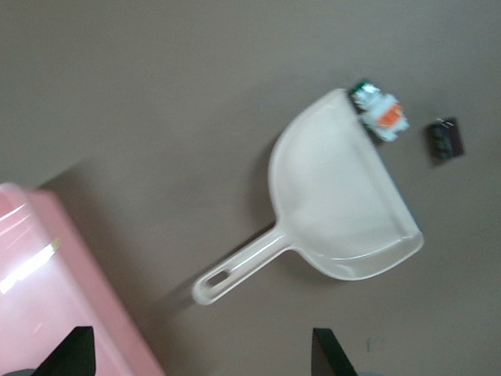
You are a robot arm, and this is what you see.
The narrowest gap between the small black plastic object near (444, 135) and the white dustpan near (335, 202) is 6.9 centimeters.
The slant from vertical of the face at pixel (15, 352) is 90 deg.
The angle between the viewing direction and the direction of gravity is 7 deg.
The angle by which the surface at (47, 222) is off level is 85 deg.
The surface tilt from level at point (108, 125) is 0 deg.
